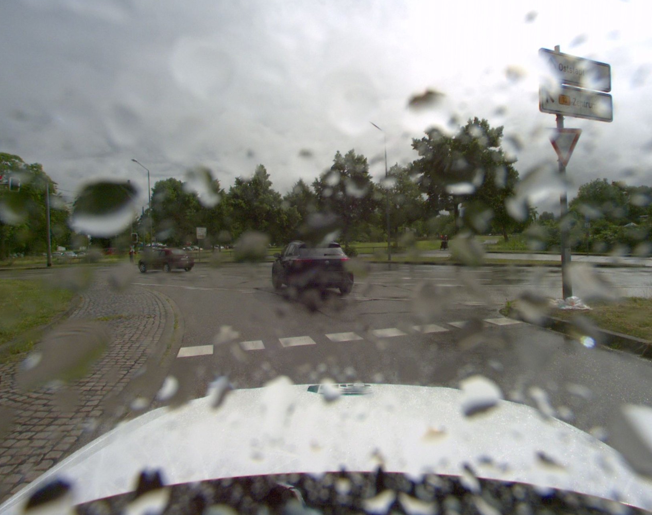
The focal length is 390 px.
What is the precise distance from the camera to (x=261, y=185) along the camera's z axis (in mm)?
37553

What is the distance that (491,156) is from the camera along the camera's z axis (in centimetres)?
2244

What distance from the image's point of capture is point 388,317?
7476mm

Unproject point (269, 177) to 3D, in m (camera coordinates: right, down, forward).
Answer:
(-5.63, -7.89, 38.43)

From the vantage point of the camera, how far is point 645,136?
21.5 feet

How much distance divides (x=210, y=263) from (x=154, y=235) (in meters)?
12.9

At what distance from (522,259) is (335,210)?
52.4ft

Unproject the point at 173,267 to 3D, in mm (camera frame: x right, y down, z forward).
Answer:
(-8765, 502, 22591)

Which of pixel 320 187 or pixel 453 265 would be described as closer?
pixel 453 265

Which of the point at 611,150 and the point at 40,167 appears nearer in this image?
the point at 611,150

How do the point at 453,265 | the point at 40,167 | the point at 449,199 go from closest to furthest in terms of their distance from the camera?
the point at 453,265 < the point at 449,199 < the point at 40,167

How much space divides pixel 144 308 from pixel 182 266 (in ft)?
47.3

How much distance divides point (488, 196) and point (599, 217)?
213 feet

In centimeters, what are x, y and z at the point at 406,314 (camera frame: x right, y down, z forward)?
(163, 112, 777)

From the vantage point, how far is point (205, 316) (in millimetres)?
8246

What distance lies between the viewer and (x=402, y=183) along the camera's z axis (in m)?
37.9

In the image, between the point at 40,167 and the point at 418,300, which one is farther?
the point at 40,167

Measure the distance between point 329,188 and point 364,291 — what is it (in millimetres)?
21948

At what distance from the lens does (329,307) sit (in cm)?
911

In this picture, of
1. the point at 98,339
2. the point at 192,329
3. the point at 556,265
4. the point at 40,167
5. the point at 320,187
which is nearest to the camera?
the point at 98,339

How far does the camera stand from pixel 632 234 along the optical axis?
1063 inches

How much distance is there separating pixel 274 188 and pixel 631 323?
35.8 m

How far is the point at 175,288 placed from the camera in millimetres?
14008
